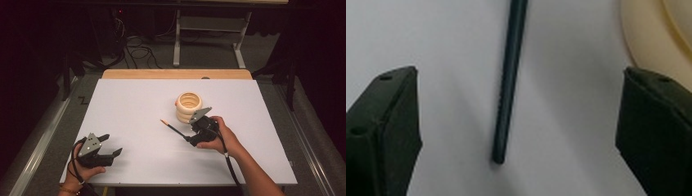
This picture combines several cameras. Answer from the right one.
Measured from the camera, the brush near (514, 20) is 17.5 centimetres away.
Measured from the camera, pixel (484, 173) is 16.0 centimetres away.
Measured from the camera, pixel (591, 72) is 17.7 centimetres away.
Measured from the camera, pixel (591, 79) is 17.6 centimetres away.
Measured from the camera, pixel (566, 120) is 17.0 centimetres away.
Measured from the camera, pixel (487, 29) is 17.7 centimetres away.
